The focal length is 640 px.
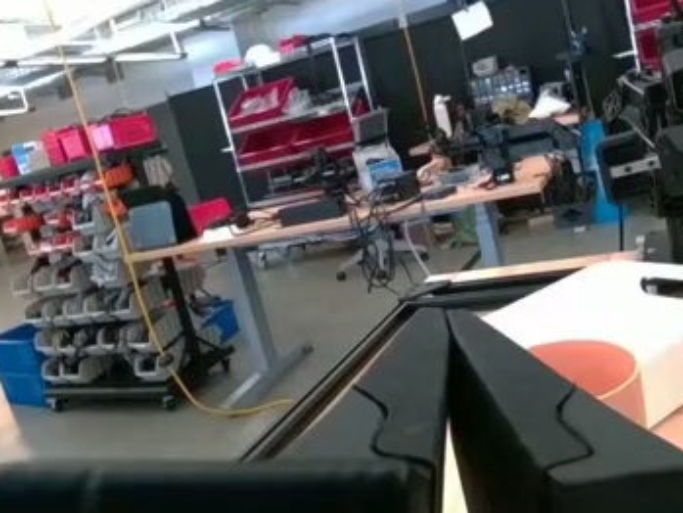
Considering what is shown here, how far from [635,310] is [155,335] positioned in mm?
2549

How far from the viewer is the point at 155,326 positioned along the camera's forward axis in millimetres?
3043

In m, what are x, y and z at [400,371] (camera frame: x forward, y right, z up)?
(0.080, 0.008, -0.014)

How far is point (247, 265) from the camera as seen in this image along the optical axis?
305.7 centimetres

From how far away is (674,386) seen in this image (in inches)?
18.60

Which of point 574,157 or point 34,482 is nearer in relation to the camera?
point 34,482

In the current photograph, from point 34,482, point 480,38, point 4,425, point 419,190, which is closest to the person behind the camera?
point 34,482

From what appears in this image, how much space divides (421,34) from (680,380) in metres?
4.632

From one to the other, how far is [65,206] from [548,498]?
3343 millimetres

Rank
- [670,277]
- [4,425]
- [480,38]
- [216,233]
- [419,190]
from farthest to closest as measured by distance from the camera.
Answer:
[480,38] > [4,425] > [216,233] > [419,190] > [670,277]

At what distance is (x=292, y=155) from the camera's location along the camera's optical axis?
499.1 cm

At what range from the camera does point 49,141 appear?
2995 mm

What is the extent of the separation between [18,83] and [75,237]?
292.4 cm

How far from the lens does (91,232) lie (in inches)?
115.92

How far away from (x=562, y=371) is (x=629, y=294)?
10.41 inches

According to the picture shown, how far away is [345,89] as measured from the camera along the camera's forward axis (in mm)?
4811

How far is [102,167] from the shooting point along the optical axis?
270.4cm

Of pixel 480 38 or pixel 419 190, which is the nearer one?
pixel 419 190

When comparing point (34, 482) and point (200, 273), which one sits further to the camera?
point (200, 273)

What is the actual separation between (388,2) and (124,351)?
3431 mm

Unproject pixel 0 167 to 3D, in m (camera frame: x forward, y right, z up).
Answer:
(3.323, -1.723, 0.456)

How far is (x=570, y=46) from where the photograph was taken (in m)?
4.223

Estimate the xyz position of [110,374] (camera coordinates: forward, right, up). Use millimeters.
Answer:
(3261, -1141, -586)
